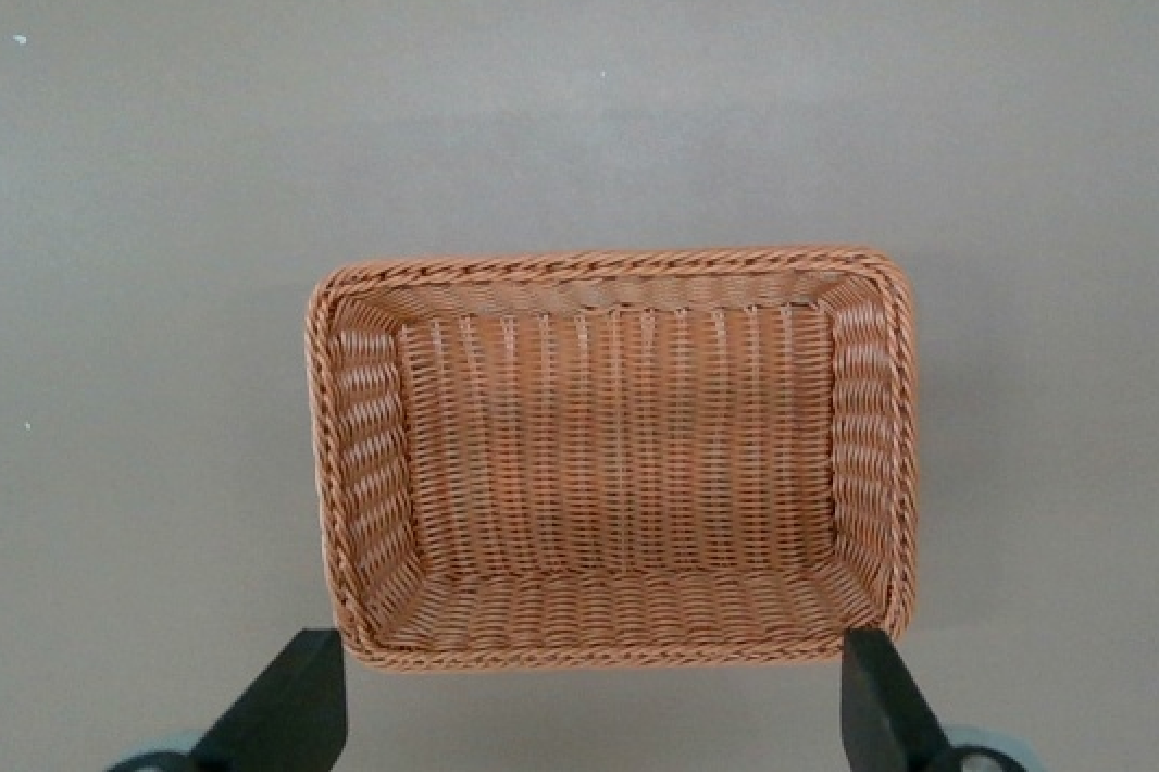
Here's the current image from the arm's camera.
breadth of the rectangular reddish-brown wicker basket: 0.24 metres
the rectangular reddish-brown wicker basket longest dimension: 0.34 metres
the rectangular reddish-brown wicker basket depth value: 0.54 metres
